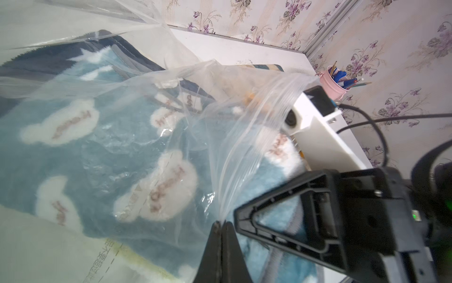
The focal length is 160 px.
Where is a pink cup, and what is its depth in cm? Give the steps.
Pixel: (335, 91)
Edges: (323, 71), (341, 98)
Span in pixels = sqrt((341 - 323)^2 + (98 - 71)^2) = 32 px
Physical span ≈ 10.3 cm
Distance from the camera = focal length * physical span / span in pixels = 160 * 10.3 / 32 = 51.5 cm
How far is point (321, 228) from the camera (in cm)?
11.8
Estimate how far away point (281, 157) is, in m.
0.128
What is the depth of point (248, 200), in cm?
11.7
